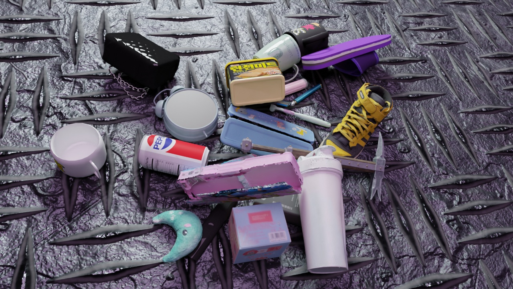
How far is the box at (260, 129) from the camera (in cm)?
82.1
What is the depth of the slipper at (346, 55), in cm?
97.7
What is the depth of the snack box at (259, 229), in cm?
67.5
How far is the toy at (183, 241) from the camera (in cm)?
67.7
